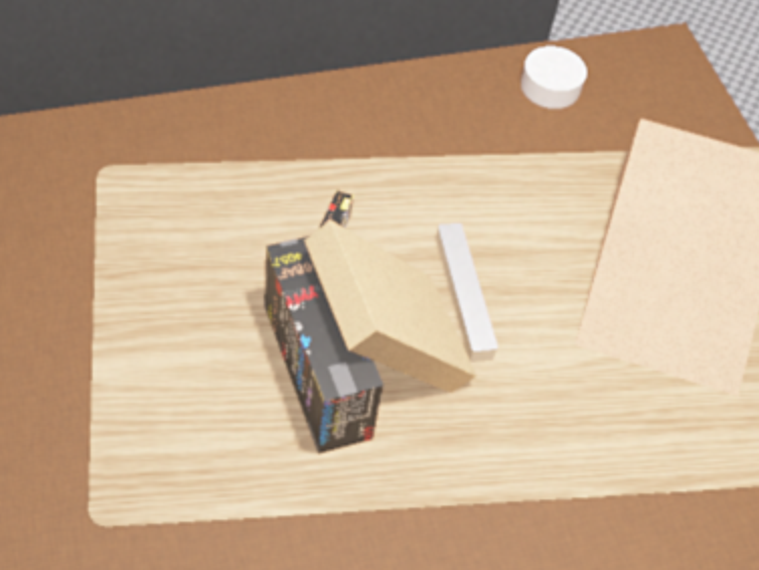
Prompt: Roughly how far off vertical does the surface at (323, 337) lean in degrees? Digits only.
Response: 90

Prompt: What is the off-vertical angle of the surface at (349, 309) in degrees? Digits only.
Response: 48

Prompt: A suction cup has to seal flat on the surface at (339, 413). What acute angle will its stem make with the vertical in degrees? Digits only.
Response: 90

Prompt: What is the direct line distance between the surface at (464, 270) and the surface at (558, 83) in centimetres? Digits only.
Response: 23

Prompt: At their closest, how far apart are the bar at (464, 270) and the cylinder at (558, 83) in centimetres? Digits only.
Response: 17

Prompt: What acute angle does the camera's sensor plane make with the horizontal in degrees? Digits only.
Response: 36

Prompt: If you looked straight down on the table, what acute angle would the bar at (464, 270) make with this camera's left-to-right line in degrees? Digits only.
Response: 79

